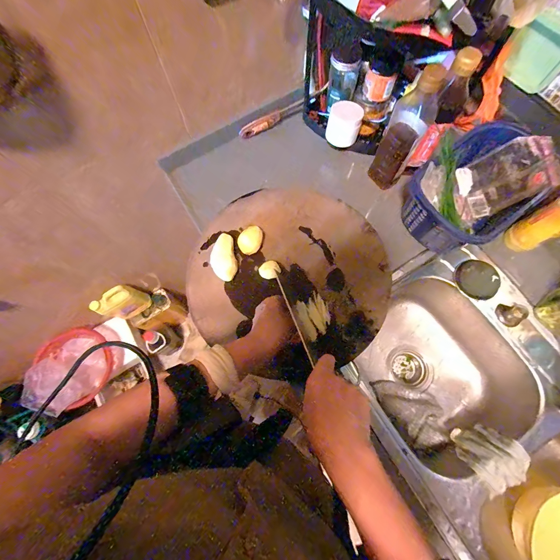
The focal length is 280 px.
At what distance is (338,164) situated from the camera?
72.9cm

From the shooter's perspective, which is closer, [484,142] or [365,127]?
[484,142]

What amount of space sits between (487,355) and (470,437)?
0.164 metres

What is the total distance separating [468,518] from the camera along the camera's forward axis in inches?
18.03

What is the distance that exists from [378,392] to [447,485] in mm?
205

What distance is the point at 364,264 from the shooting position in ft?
1.736

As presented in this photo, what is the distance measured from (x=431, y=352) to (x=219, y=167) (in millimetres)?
687

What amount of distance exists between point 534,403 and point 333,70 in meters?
0.744

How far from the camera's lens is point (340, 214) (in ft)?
1.849

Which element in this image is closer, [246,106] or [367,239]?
[367,239]

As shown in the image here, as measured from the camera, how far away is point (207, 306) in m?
0.508

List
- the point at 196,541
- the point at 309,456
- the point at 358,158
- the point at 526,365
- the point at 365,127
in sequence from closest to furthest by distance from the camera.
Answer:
the point at 196,541 → the point at 309,456 → the point at 526,365 → the point at 365,127 → the point at 358,158

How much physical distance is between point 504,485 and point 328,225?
527 millimetres

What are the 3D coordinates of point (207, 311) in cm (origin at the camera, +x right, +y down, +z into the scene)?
(-12.9, 5.6, 50.5)

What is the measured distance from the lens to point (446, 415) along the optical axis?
2.038 ft

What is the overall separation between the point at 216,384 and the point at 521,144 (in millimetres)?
657

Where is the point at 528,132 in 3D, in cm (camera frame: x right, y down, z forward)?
(44.6, -26.5, 50.9)

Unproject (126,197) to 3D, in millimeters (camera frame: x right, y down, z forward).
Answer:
(-342, -185, 632)

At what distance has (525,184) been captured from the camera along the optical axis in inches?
20.46

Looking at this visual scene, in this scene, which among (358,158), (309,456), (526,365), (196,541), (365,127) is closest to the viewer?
(196,541)

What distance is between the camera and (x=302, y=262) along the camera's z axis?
53.5 centimetres

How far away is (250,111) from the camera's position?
2.164ft

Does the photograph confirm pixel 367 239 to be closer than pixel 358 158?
Yes
